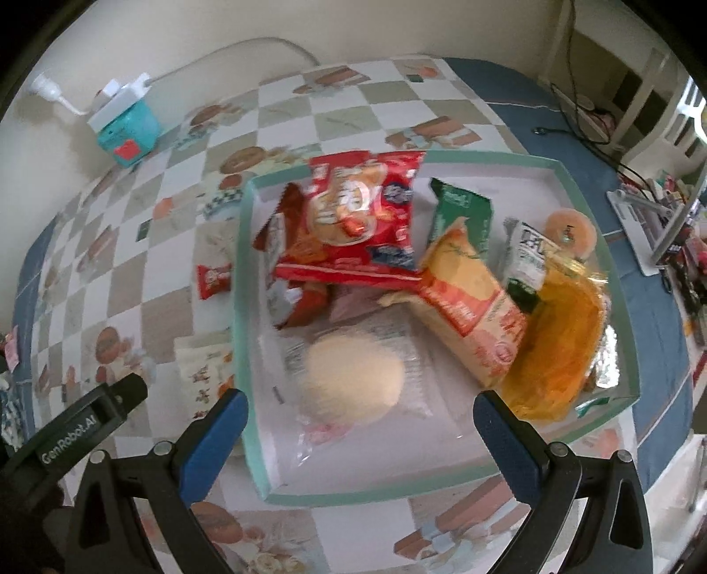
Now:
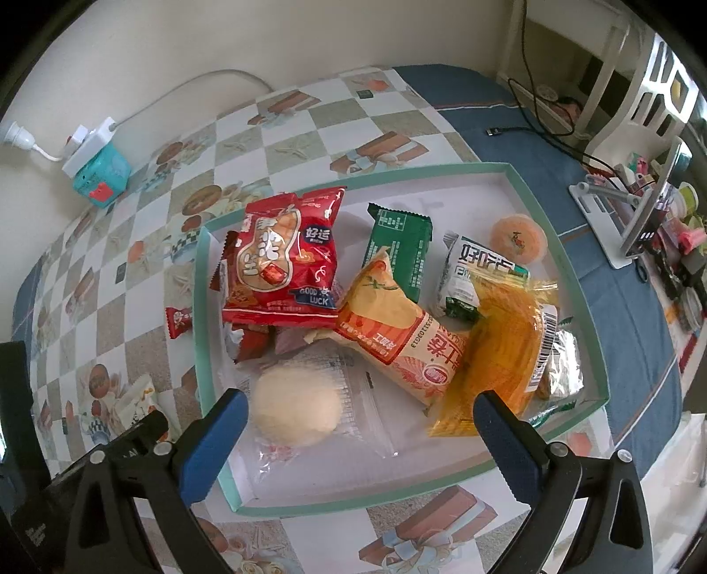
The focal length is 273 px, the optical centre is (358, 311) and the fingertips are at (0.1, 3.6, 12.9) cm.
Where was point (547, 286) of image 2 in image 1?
[598, 279]
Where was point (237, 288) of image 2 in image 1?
[304, 239]
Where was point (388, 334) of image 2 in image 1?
[469, 304]
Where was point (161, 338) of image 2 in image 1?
[185, 299]
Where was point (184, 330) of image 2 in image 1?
[217, 290]
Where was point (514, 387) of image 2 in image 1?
[576, 370]
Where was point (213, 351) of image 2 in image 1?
[253, 315]
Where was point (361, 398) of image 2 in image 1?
[426, 373]
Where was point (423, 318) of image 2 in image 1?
[500, 291]
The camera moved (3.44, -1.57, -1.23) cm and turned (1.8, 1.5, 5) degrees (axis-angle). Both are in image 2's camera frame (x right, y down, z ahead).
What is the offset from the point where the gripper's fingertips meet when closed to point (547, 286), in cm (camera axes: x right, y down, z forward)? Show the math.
Match in image 1: (598, 279)
Lens distortion: too large to triangulate
Depth by eye ≈ 14.3 cm
Right of the camera ≈ 12.1 cm
Down from the camera ≈ -1.6 cm
From the fingertips = (right, down, depth) - fingertips = (12.1, -1.6, 14.3) - (0.1, 3.6, 12.9) = (12.0, -5.2, 1.4) cm
Is that point where the fingertips would close? no
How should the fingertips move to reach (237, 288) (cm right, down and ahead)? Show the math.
Match in image 1: (304, 239)
Lens distortion: too large to triangulate
Depth by eye ≈ 13.8 cm
Right of the camera ≈ -6.6 cm
Down from the camera ≈ -1.2 cm
From the fingertips = (right, down, depth) - fingertips = (-6.6, -1.2, 13.8) - (0.1, 3.6, 12.9) = (-6.7, -4.8, 0.9) cm
Is that point where the fingertips would close? no
